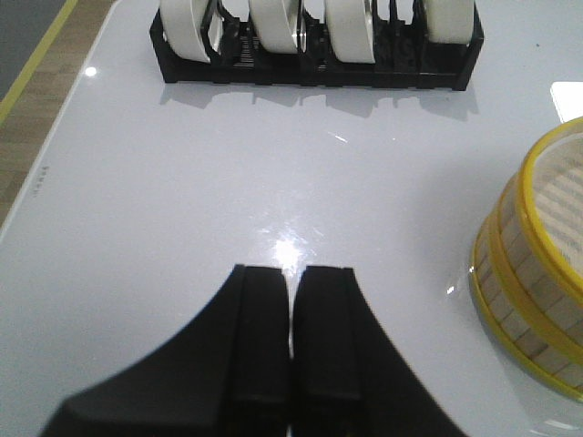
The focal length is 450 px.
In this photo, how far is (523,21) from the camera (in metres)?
0.671

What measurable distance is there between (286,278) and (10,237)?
29.3 centimetres

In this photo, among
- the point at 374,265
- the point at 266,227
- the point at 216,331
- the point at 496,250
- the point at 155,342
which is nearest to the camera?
the point at 216,331

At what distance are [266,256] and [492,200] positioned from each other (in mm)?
250

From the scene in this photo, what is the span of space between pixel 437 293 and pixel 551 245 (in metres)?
0.138

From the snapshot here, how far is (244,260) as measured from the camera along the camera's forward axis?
448mm

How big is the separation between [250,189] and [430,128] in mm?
235

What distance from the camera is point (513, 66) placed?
24.12 inches

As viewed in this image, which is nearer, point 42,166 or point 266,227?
point 266,227

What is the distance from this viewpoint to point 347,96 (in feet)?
1.925

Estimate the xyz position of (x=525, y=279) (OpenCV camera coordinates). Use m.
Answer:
(0.174, 0.060, 0.336)

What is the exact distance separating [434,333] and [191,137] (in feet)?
1.158

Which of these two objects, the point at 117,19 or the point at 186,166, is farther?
the point at 117,19

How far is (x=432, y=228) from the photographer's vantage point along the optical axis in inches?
18.30

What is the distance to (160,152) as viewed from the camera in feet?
1.764

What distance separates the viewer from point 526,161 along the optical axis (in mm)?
348

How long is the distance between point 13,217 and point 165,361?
49.7 cm

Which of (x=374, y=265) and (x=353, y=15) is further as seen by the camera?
(x=353, y=15)

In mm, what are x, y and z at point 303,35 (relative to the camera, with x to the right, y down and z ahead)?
(16, -221, 607)

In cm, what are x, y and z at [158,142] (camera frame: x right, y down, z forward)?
(-16.4, -6.8, 54.7)

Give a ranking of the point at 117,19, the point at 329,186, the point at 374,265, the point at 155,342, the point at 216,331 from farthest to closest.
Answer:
1. the point at 117,19
2. the point at 329,186
3. the point at 374,265
4. the point at 155,342
5. the point at 216,331

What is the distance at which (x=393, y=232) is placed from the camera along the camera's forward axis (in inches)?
18.23

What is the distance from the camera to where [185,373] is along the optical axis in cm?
7.2
